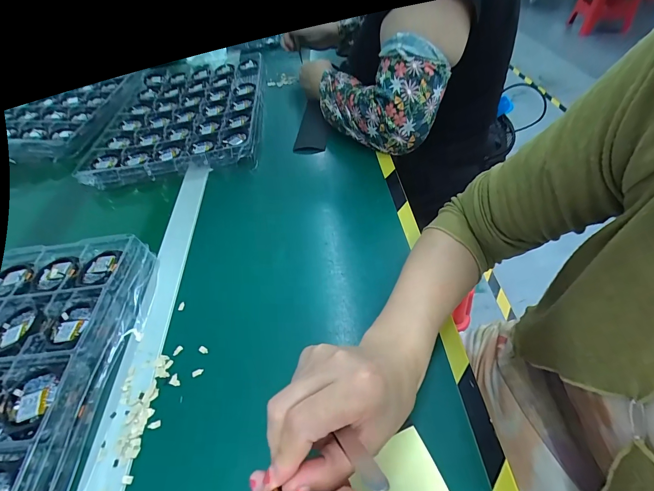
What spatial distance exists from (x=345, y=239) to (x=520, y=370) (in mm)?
249

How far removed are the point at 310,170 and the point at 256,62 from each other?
35.5 centimetres

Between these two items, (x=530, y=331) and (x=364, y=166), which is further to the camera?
(x=364, y=166)

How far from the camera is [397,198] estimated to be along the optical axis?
495 mm

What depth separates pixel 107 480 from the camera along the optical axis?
0.267m

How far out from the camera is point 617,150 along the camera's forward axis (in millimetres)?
192

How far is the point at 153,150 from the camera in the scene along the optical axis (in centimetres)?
57.3

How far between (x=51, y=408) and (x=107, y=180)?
378 millimetres

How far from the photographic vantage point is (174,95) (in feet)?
2.356

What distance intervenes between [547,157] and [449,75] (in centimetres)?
29.0

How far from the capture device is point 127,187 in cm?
54.6

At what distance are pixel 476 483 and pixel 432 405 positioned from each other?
0.058 m

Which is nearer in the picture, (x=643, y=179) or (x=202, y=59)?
(x=643, y=179)

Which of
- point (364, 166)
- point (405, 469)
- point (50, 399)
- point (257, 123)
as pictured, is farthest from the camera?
point (257, 123)

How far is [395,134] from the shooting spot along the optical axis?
49.2cm

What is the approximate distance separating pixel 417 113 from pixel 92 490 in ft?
1.799

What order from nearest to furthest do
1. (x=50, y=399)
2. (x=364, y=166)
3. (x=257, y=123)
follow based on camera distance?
(x=50, y=399) < (x=364, y=166) < (x=257, y=123)

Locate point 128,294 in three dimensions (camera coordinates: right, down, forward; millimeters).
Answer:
(-220, 54, 360)

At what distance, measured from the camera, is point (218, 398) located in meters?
0.307

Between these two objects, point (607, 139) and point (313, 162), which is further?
point (313, 162)

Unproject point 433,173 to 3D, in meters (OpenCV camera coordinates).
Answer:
(0.210, -0.141, 0.639)

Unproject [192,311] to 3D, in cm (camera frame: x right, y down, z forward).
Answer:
(-15.4, 7.6, 37.1)

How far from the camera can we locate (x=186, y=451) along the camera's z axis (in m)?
0.278
